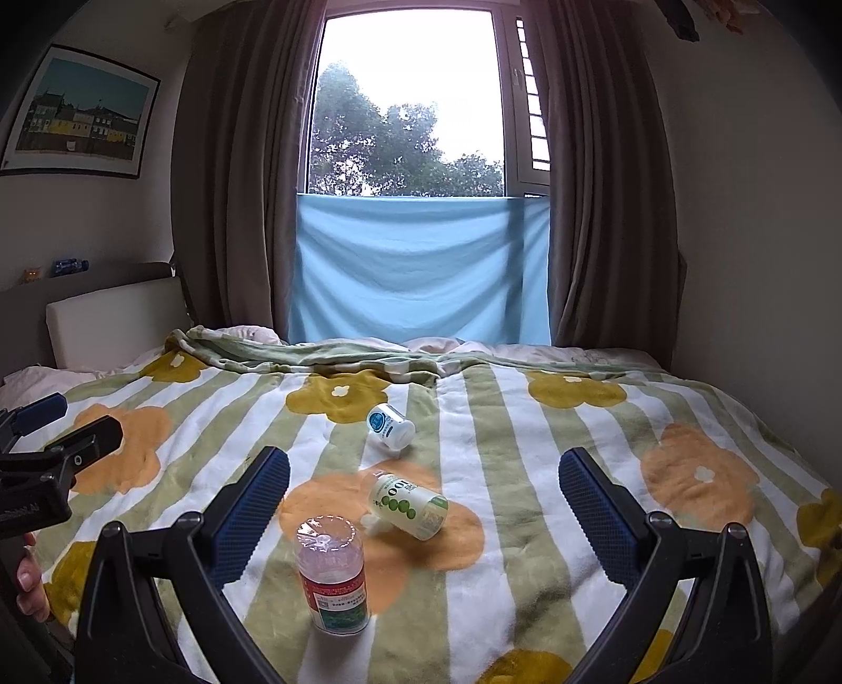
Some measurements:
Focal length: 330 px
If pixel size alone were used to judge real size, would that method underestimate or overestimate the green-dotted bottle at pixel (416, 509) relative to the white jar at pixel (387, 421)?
overestimate
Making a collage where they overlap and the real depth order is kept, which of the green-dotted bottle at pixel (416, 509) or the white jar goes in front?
the green-dotted bottle
